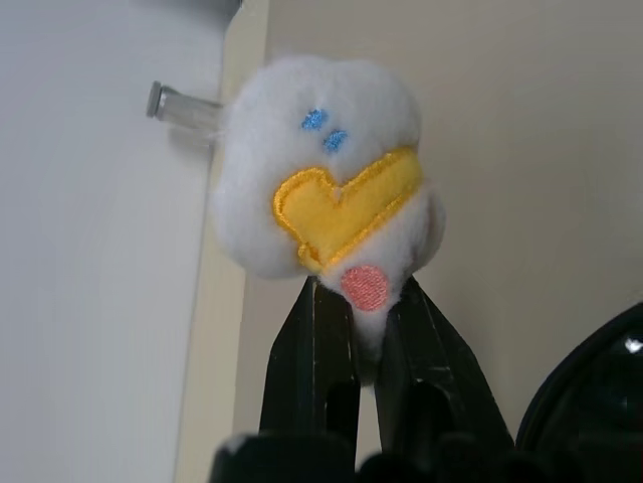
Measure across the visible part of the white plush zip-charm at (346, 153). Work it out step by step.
Physical size ≈ 4.6 cm
Edges: (281, 275), (390, 74)
Size in the image = √((390 − 281)² + (275 − 74)²) = 229 px
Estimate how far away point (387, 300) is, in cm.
7.1
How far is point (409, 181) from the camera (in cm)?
7.4
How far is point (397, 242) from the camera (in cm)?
7.1
